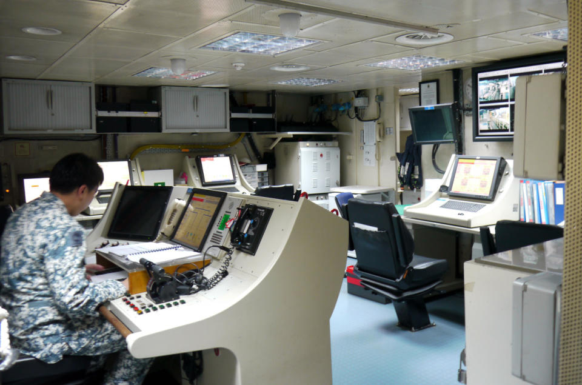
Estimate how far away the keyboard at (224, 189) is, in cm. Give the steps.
Edge pixels: (209, 188), (237, 188)
Physical span: about 35.8 cm
Span in the image = 237 - 209 = 28 px
Focal length: about 460 px
Depth = focal length * physical span / span in the image = 460 * 35.8 / 28 = 588.1 cm
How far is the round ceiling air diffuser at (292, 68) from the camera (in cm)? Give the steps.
Edge pixels: (270, 68), (309, 68)
Physical span: about 37.3 cm
Span in the image = 309 - 270 = 39 px
Depth = focal length * physical span / span in the image = 460 * 37.3 / 39 = 439.9 cm
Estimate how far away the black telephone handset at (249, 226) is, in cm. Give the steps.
Edge pixels: (257, 205), (238, 251)
Physical span: about 23.4 cm
Span in the image = sqrt((257 - 238)^2 + (251 - 205)^2) = 50 px
Depth = focal length * physical span / span in the image = 460 * 23.4 / 50 = 215.3 cm
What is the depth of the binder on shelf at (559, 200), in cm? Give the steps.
Edge pixels: (559, 181), (559, 224)
Physical span: about 32.1 cm
Span in the image = 224 - 181 = 43 px
Depth = focal length * physical span / span in the image = 460 * 32.1 / 43 = 343.4 cm
